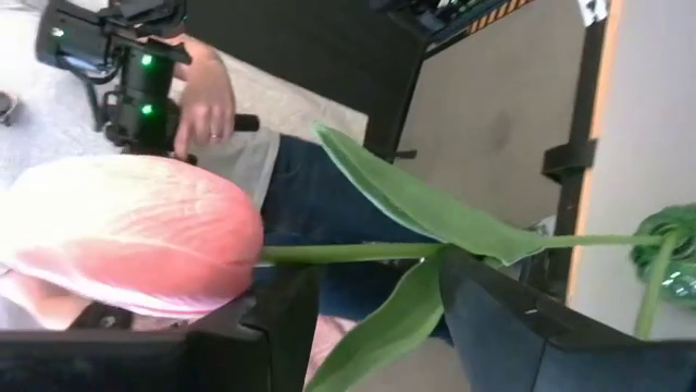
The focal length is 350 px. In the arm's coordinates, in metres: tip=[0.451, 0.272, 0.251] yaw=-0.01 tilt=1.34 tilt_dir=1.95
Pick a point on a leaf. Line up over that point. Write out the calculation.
Leaf: at (381, 326)
Spot straight below the gripper: (383, 258)
Offset right in the image ≈ -0.013 m
Offset up in the image ≈ -0.015 m
Image right, in the arm's axes = (cos(yaw), sin(yaw)) = (cos(-0.01), sin(-0.01)) = (1.000, -0.010)
Image up, in the arm's axes = (-sin(yaw), cos(yaw)) = (0.010, 1.000)
Move = offset right · image right + offset up · image up = -0.013 · (1.000, -0.010) + (-0.015) · (0.010, 1.000) = (-0.013, -0.015) m
Target = tip + move = (0.451, 0.272) + (-0.013, -0.015) = (0.438, 0.257) m
Distance to move = √((-0.013)² + (-0.015)²) = 0.01985 m
Already lined up (within 0.02 m)? 0.01985 < 0.02, so yes
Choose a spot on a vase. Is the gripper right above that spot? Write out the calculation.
Vase: at (674, 245)
Spot straight below the gripper: (383, 258)
Offset right in the image ≈ 0.034 m
Offset up in the image ≈ 0.051 m
Image right, in the arm's axes = (cos(yaw), sin(yaw)) = (cos(-0.01), sin(-0.01)) = (1.000, -0.010)
Image up, in the arm's axes = (-sin(yaw), cos(yaw)) = (0.010, 1.000)
Move = offset right · image right + offset up · image up = 0.034 · (1.000, -0.010) + 0.051 · (0.010, 1.000) = (0.035, 0.051) m
Target = tip + move = (0.451, 0.272) + (0.035, 0.051) = (0.486, 0.323) m
Distance to move = √(0.035² + 0.051²) = 0.062 m
Lined up (within 0.02 m)? 0.062 ≥ 0.02, so no
